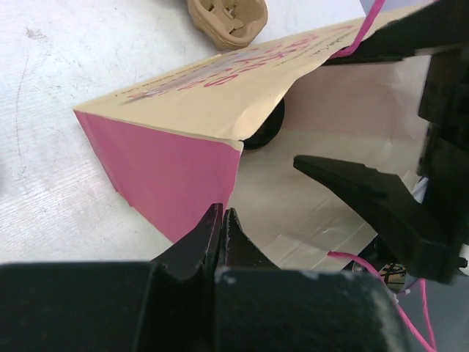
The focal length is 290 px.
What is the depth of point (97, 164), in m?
0.35
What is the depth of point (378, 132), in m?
0.24
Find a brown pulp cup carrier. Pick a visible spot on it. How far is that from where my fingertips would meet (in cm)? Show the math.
Where the fingertips would meet: pixel (223, 212), depth ≈ 14.9 cm
Brown pulp cup carrier: pixel (231, 22), depth ≈ 44.1 cm
Forward = object depth − fingertip depth = 44.1 − 14.9 = 29.2 cm
Right of the fingertips ≈ 0.3 cm
Down from the fingertips ≈ -25.9 cm
Distance = √(forward² + right² + down²) = √(29.2² + 0.3² + (-25.9)²) = 39.0 cm
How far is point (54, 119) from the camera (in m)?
0.34
